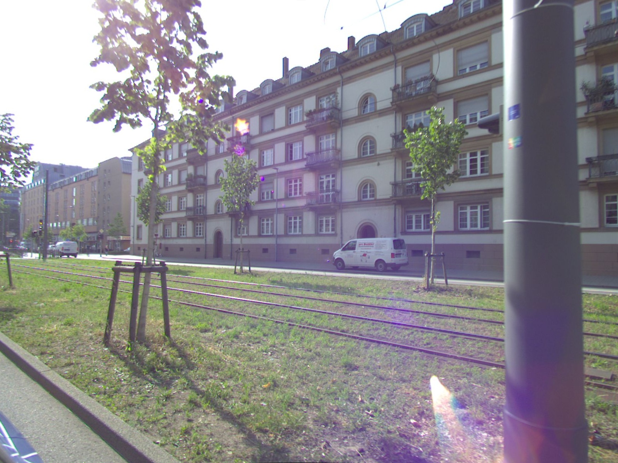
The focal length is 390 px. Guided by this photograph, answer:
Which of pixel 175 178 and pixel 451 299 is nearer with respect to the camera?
pixel 451 299

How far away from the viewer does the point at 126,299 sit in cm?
1280

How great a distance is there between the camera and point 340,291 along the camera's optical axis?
14.9 m

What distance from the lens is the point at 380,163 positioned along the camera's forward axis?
2766 centimetres

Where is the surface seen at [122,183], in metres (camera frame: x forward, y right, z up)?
(77.87, -37.98, 9.42)

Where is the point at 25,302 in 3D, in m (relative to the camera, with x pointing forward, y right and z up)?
(11.60, -8.61, -2.09)

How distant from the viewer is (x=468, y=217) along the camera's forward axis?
23641 millimetres

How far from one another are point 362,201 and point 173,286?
15744 mm

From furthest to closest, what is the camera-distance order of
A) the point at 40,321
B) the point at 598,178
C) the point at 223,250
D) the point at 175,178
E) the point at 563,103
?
the point at 175,178 > the point at 223,250 > the point at 598,178 > the point at 40,321 > the point at 563,103

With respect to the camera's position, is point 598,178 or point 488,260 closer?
point 598,178

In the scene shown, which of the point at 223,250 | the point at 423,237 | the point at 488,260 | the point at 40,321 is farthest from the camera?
the point at 223,250

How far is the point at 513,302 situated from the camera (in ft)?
35.9

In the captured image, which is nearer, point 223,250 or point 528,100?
point 528,100

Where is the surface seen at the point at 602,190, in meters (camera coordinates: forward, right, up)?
(19.14, 14.42, 1.98)

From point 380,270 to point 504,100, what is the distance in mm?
20754

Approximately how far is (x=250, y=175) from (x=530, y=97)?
1789 cm

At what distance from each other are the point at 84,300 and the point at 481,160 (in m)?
21.6

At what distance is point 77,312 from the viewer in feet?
32.8

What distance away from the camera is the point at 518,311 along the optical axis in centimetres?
968

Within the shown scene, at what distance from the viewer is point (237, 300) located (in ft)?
41.1

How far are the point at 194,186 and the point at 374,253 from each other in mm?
26729

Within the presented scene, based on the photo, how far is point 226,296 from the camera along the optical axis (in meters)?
13.4

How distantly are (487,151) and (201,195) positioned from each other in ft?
97.2
